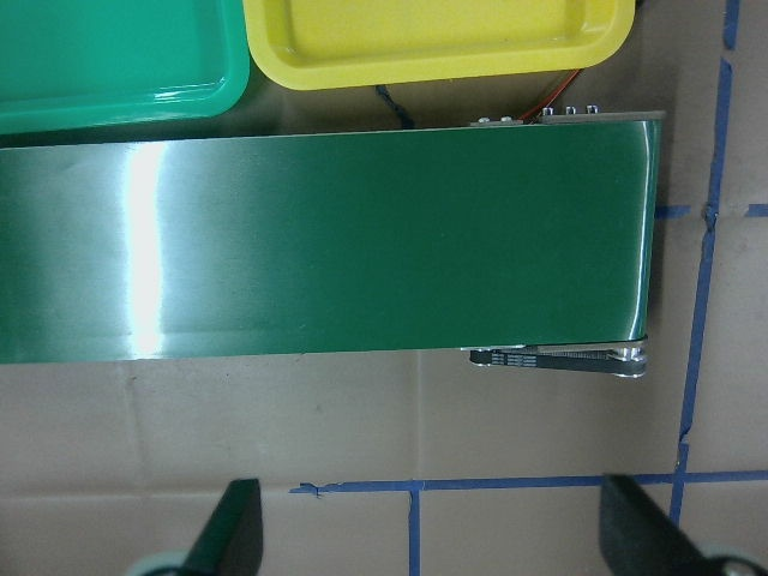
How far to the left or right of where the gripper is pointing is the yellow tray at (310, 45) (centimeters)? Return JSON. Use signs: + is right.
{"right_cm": -6.8}
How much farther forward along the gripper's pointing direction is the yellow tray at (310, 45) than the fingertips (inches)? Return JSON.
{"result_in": 10.4}
